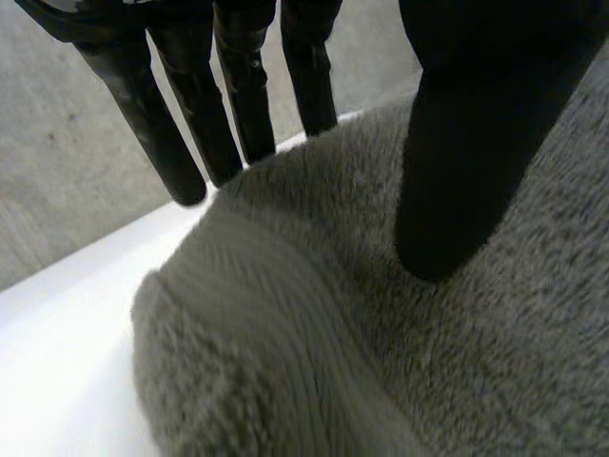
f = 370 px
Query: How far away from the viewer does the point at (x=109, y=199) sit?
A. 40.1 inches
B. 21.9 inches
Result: B
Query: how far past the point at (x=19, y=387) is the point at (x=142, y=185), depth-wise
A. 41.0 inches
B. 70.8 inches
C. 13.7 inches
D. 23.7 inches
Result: C
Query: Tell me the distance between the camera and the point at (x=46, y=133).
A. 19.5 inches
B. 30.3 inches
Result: A
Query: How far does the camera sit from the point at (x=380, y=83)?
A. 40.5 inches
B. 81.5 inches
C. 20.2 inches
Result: A
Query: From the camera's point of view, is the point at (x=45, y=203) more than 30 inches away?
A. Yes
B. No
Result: B
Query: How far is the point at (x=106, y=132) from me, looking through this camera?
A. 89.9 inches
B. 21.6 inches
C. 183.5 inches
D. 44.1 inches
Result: B
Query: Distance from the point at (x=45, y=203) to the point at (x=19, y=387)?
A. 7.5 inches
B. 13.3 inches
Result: B
